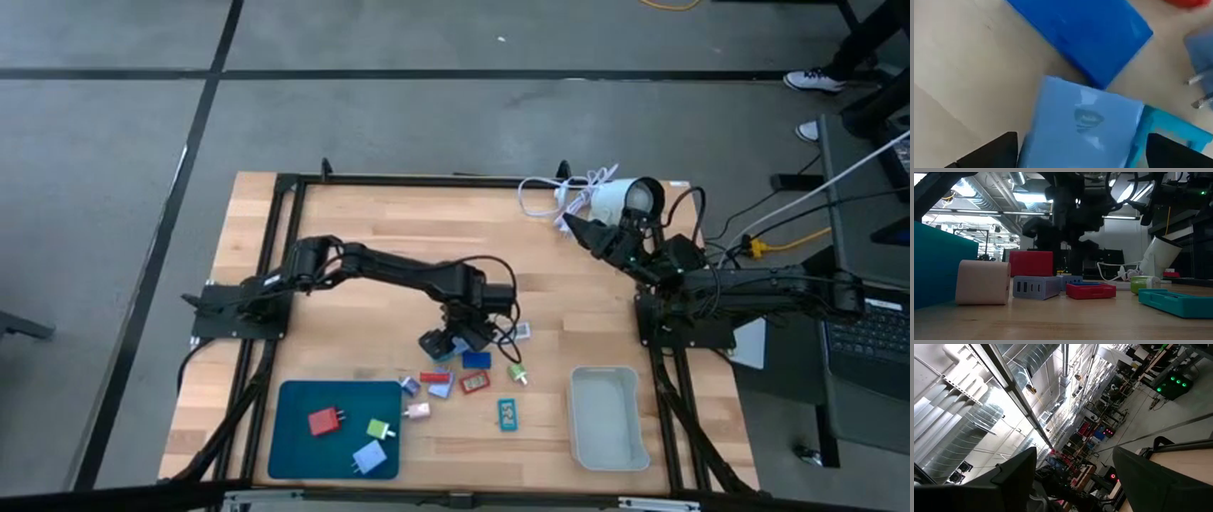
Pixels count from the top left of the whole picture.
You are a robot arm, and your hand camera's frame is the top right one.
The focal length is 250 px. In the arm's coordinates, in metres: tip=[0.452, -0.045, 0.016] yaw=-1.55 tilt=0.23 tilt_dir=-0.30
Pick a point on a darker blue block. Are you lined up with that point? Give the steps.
Darker blue block: at (1075, 19)
Spot straight below the gripper: (1081, 142)
Offset right in the image ≈ -0.003 m
Offset up in the image ≈ 0.053 m
Image right, in the arm's axes = (cos(yaw), sin(yaw)) = (cos(-1.55), sin(-1.55)) = (0.021, -1.000)
Image up, in the arm's axes = (-sin(yaw), cos(yaw)) = (1.000, 0.021)
Move = offset right × image right + offset up × image up = -0.003 × (0.021, -1.000) + 0.053 × (1.000, 0.021) = (0.053, 0.004) m
Target = tip + move = (0.452, -0.045) + (0.053, 0.004) = (0.505, -0.041) m
Distance to move = √(0.053² + 0.004²) = 0.053 m
Lined up (within 0.02 m)? 0.053 ≥ 0.02, so no
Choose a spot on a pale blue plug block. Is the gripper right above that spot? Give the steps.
Pale blue plug block: at (1075, 155)
Spot straight below the gripper: (1081, 142)
Offset right in the image ≈ -0.004 m
Offset up in the image ≈ -0.002 m
Image right, in the arm's axes = (cos(yaw), sin(yaw)) = (cos(-1.55), sin(-1.55)) = (0.021, -1.000)
Image up, in the arm's axes = (-sin(yaw), cos(yaw)) = (1.000, 0.021)
Move = offset right × image right + offset up × image up = -0.004 × (0.021, -1.000) + (-0.002) × (1.000, 0.021) = (-0.002, 0.004) m
Target = tip + move = (0.452, -0.045) + (-0.002, 0.004) = (0.450, -0.041) m
Distance to move = √((-0.002)² + 0.004²) = 0.004 m
Lined up (within 0.02 m)? 0.004 < 0.02, so yes
